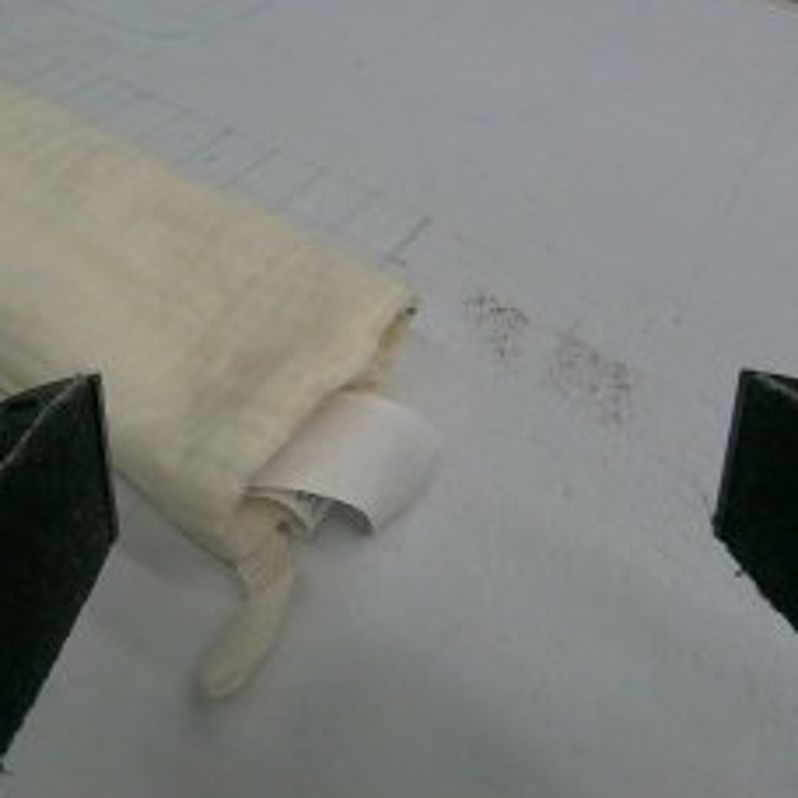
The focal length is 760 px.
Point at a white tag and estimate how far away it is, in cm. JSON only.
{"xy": [355, 467], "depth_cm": 15.4}
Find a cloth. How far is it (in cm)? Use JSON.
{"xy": [29, 250], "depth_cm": 17.9}
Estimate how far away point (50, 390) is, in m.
0.092
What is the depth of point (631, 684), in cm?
13.9
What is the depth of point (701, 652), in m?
0.144
